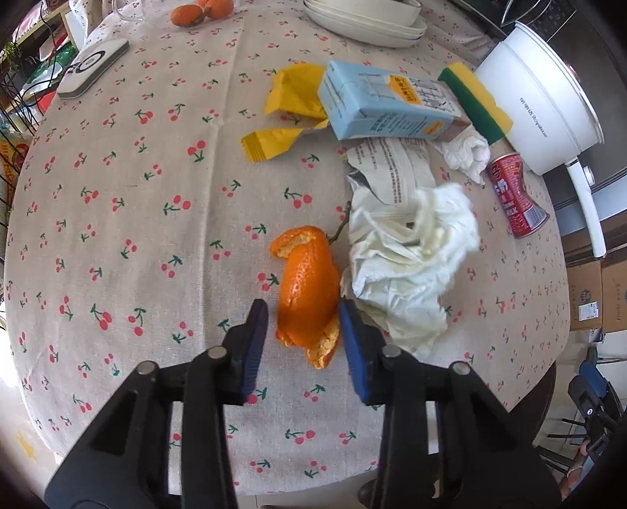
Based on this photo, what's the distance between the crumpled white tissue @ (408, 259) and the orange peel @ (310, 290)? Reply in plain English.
Straight line: 5.0 cm.
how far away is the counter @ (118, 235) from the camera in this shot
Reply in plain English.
11.9 cm.
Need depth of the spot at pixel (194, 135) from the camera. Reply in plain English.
Depth: 14.4 cm.
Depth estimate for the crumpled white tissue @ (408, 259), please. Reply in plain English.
11.0 cm.
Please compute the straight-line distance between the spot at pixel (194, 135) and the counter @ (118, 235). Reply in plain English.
I get 8.6 cm.
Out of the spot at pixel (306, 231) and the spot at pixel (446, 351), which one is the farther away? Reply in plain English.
The spot at pixel (446, 351), I'd say.
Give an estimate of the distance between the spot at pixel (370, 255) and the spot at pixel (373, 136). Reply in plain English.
About 9.0 cm, straight-line.
